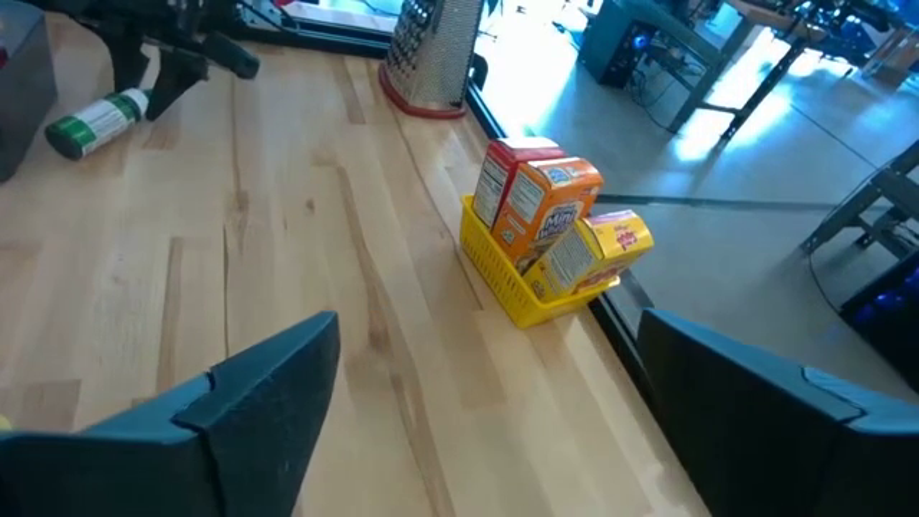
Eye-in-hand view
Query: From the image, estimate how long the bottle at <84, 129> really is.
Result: about 10.0 cm
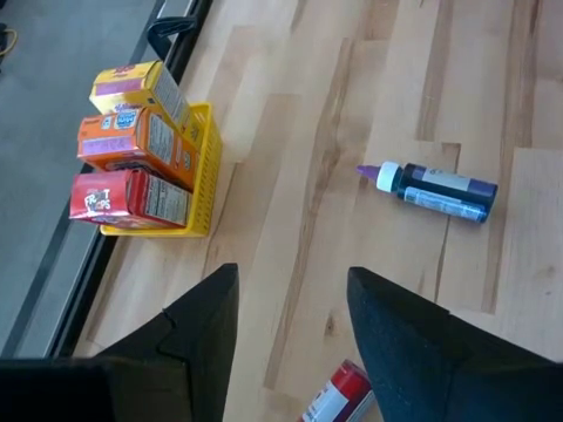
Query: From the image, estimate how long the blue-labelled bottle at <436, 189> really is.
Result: about 11.8 cm
